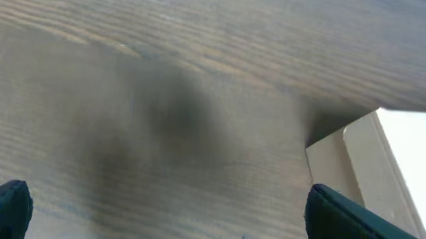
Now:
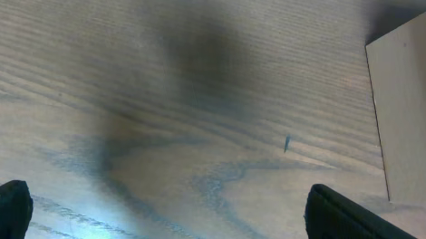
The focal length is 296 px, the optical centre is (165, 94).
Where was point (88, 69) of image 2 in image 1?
[61, 174]
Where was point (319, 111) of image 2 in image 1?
[270, 211]
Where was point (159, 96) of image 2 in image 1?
[126, 200]
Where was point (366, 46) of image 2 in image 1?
[306, 149]
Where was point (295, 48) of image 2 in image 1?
[246, 152]
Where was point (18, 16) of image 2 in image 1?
[0, 124]
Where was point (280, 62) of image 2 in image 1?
[233, 165]
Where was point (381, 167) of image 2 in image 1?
out of view
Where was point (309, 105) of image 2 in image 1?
[260, 205]
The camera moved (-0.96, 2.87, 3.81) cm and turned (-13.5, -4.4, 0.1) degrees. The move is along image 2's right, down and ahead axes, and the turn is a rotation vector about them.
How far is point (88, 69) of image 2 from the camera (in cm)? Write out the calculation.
Match in image 1: (61, 174)
Lens distortion: small
With the camera's turn undone = (61, 174) rotated by (13.5, 4.4, -0.1) degrees = (89, 102)
Parallax in y = 102 − 69 = 33 px
Pixels from centre = 102 − 94 = 8 px
Depth = (focal length × move down − pixels from centre × move ahead) / parallax = (296 × 2.87 − 8 × 3.81) / 33 = (849.52 − 30.48) / 33 = 819.04 / 33 = 24.8 cm
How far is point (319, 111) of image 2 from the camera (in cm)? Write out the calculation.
Match in image 1: (270, 211)
Lens distortion: small
With the camera's turn undone = (270, 211) rotated by (13.5, 4.4, -0.1) degrees = (289, 138)
Parallax in x = 289 − 319 = -30 px
Pixels from centre = 289 − 165 = 124 px
Depth = (focal length × move right − pixels from centre × move ahead) / parallax = (296 × (-0.96) − 124 × 3.81) / (-30) = (-284.16 − 472.44) / (-30) = -756.6 / (-30) = 25.2 cm
